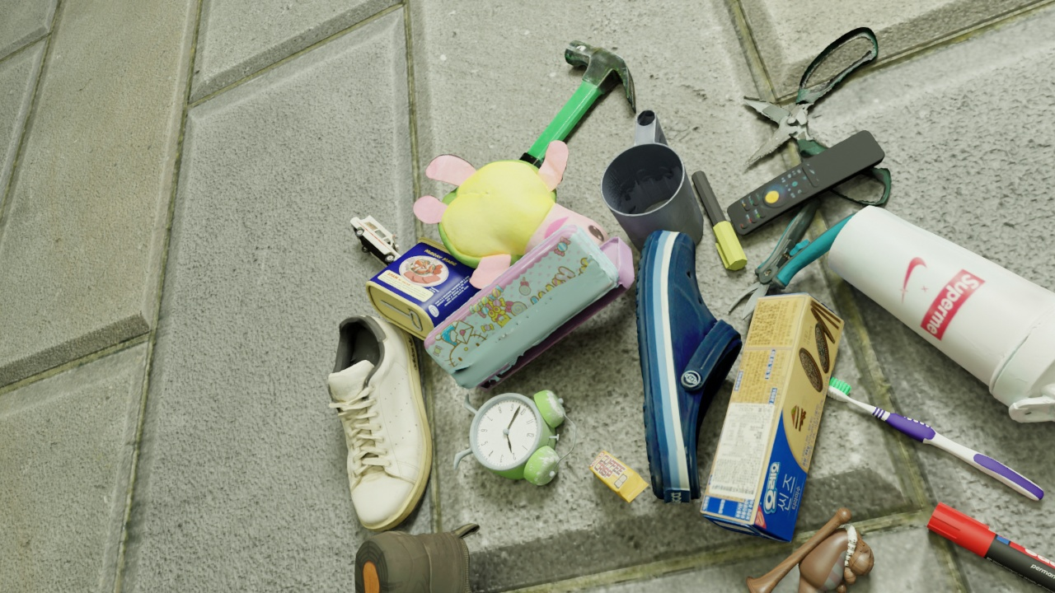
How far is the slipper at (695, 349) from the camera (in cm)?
68.9
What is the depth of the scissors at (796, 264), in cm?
72.2
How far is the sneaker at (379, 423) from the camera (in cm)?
80.7
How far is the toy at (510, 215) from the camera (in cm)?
82.6
